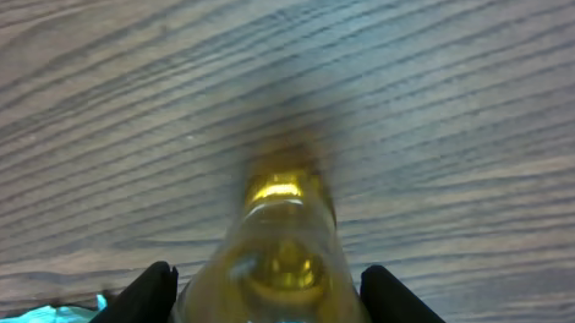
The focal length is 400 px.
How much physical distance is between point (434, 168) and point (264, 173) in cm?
8.2

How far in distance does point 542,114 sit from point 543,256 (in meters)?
0.069

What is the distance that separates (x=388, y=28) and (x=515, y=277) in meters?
0.136

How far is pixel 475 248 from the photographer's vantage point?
0.647 feet

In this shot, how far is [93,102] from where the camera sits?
197mm

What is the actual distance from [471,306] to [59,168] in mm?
220

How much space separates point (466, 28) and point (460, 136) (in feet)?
0.166

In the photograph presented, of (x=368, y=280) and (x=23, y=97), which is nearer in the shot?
(x=368, y=280)

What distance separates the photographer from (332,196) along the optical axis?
19.7cm

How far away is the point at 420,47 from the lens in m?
0.185

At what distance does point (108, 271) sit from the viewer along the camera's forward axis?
20.9 cm

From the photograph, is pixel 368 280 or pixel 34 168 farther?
pixel 34 168

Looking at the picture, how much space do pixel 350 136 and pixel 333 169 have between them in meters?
0.018

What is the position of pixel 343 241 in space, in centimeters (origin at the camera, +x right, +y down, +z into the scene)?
(2.8, 4.0, 20.0)

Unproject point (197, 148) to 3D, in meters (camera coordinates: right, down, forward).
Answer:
(-0.045, -0.007, 0.197)

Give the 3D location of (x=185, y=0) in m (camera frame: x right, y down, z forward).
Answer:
(-0.050, -0.078, 0.188)

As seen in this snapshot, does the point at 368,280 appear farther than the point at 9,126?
No

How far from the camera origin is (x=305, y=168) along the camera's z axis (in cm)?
19.6

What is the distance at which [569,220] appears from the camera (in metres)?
0.193

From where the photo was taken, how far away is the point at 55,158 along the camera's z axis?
20.2 centimetres

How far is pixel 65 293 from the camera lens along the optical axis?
0.212 meters
